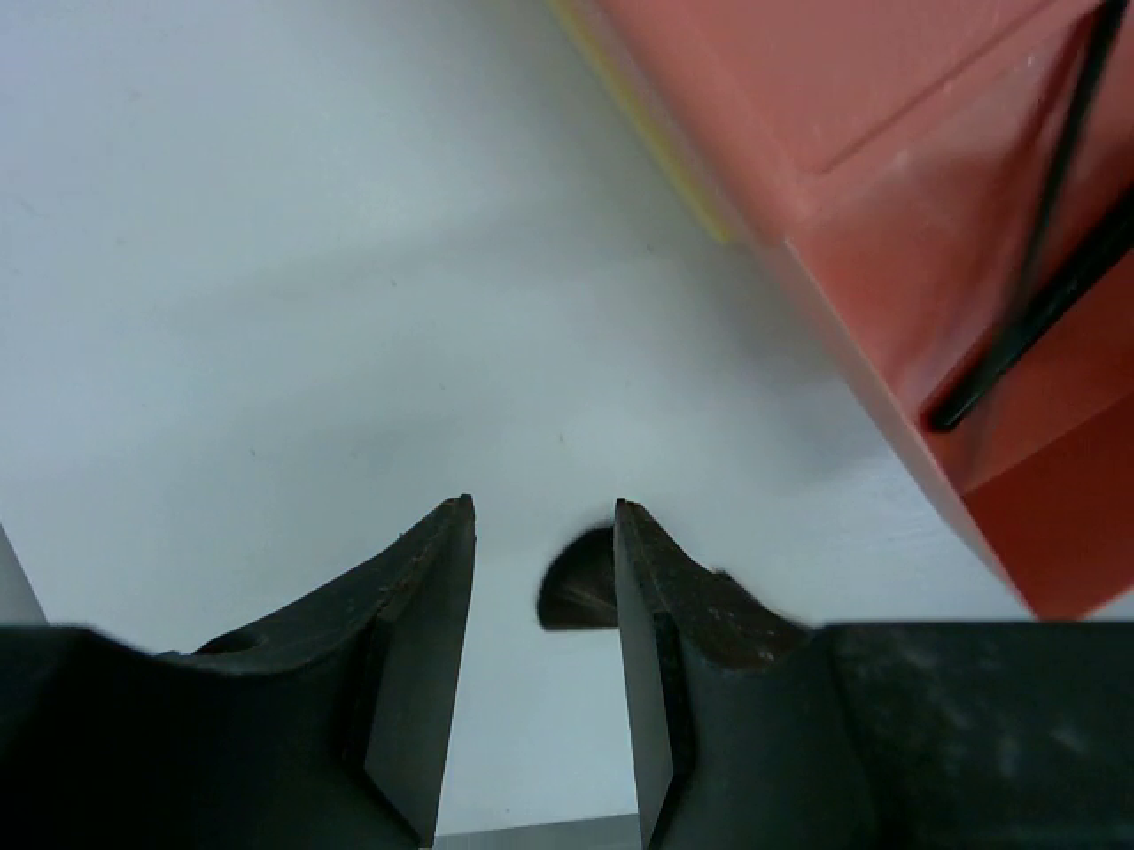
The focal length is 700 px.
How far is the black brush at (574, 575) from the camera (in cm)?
35.4
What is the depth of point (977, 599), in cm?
31.8
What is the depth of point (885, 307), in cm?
21.7
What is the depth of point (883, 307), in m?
0.217
